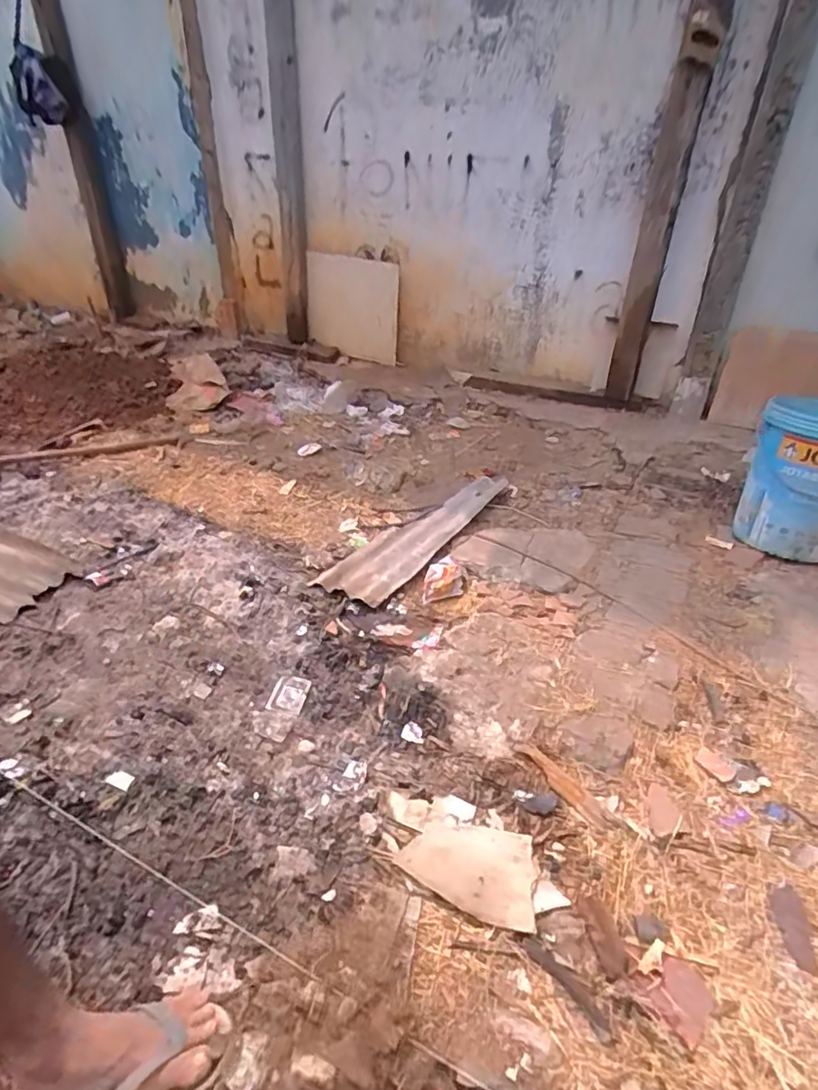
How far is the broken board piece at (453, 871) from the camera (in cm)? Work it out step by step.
Opposite edges: (388, 794), (535, 932)
Real size ≈ 32.5 cm
Apparent size = √((535 - 388)² + (932 - 794)²) = 202 px
Focal length ≈ 560 px
Depth = focal length · real size / apparent size = 560 · 32.5 / 202 = 90.1 cm
